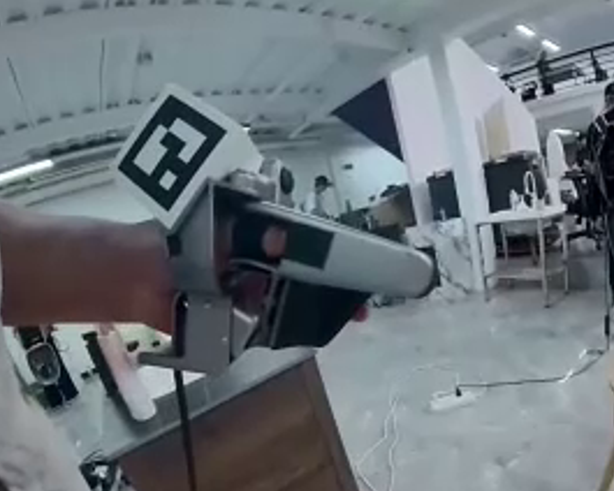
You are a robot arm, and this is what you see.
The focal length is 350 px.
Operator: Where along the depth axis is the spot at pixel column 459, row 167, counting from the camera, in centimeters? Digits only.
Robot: 349.0
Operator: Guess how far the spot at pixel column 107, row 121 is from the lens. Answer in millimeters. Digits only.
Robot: 3895
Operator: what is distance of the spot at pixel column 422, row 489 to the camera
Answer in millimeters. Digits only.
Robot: 1078
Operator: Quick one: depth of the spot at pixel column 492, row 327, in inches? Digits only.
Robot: 94.1
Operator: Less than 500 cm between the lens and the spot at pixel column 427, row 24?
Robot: yes
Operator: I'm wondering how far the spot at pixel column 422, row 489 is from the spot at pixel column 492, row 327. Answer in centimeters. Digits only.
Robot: 168.2
